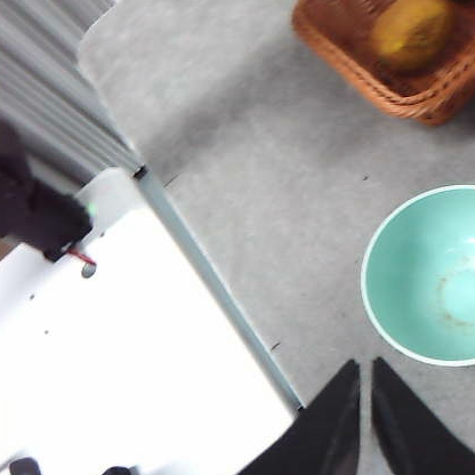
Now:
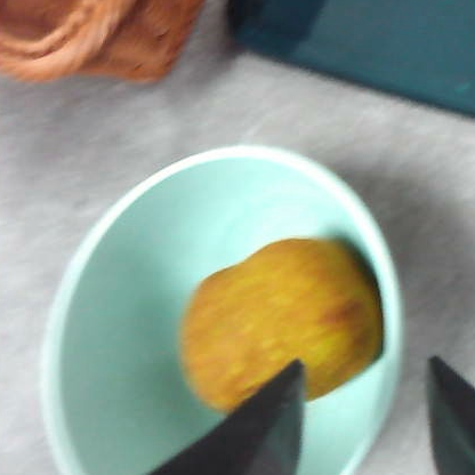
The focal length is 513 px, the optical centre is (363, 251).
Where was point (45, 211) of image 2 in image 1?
[340, 175]
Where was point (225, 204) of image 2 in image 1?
[467, 213]
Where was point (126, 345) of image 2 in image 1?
[390, 263]
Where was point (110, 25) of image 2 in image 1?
[442, 102]
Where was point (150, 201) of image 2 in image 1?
[434, 198]
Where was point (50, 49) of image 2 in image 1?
[405, 103]
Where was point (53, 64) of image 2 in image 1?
[403, 110]
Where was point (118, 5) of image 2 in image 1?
[451, 94]
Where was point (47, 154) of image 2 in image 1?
[351, 143]
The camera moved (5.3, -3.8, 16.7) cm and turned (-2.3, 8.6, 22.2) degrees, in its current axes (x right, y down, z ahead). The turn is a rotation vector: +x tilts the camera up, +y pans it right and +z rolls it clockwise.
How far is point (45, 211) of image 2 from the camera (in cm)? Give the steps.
Match in image 1: (340, 175)
Lens distortion: small
With the camera's turn undone = (340, 175) rotated by (2.3, -8.6, -22.2) degrees = (231, 182)
Parallax in x = 231 − 45 = 186 px
Pixels from centre = 231 − 363 = -132 px
Depth = (focal length × move right − pixels from centre × move ahead) ÷ parallax = (513 × 5.3 − (-132) × 16.7) ÷ 186 = (2718.9 − (-2204.4)) ÷ 186 = 4923.3 ÷ 186 = 26.5 cm
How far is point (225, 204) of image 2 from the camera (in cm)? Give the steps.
Match in image 1: (467, 213)
Lens distortion: small
With the camera's turn undone = (467, 213) rotated by (2.3, -8.6, -22.2) degrees = (365, 172)
Parallax in x = 365 − 225 = 140 px
Pixels from centre = 365 − 363 = 2 px
Depth = (focal length × move right − pixels from centre × move ahead) ÷ parallax = (513 × 5.3 − 2 × 16.7) ÷ 140 = (2718.9 − 33.4) ÷ 140 = 2685.5 ÷ 140 = 19.2 cm
